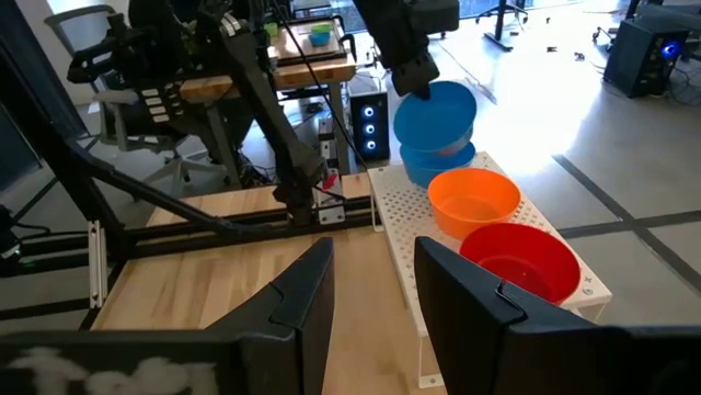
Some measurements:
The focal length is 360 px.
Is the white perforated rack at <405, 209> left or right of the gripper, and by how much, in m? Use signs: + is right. 0.074
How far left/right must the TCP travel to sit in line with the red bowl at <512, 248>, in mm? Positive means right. 185
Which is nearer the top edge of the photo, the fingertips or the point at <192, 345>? the fingertips
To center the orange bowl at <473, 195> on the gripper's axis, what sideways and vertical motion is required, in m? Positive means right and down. [0.168, 0.126]
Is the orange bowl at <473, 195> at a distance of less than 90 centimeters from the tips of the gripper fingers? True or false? true
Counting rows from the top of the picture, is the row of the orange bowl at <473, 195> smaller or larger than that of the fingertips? smaller
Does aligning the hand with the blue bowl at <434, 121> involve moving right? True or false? true
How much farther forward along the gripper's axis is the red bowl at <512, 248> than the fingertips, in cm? 28.1
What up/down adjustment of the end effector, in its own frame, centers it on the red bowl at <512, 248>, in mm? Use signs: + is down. 155
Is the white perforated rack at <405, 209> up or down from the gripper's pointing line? down
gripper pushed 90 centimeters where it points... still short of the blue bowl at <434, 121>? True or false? false
